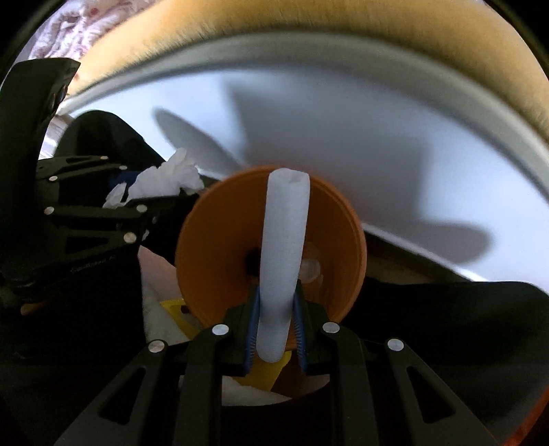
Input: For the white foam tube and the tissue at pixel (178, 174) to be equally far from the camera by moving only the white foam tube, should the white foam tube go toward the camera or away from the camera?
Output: away from the camera
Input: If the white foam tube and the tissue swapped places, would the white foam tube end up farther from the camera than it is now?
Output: yes
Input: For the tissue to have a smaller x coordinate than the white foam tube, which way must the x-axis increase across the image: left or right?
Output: right
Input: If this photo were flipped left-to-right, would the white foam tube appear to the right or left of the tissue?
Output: left
